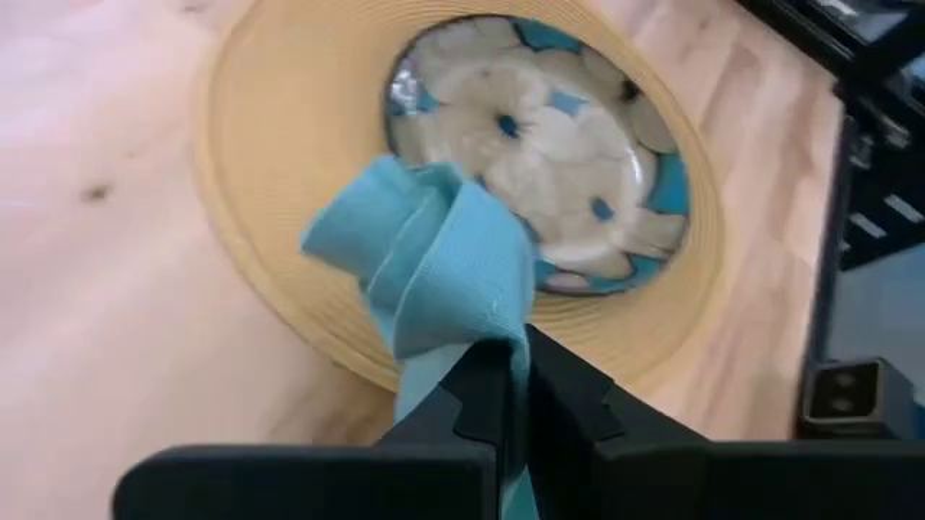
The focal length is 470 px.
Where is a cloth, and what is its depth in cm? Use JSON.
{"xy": [444, 302], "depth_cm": 9.2}
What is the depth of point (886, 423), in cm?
25.8
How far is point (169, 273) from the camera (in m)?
0.220
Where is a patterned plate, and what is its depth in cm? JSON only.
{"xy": [515, 106], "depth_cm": 32.3}
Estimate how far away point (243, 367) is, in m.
0.214
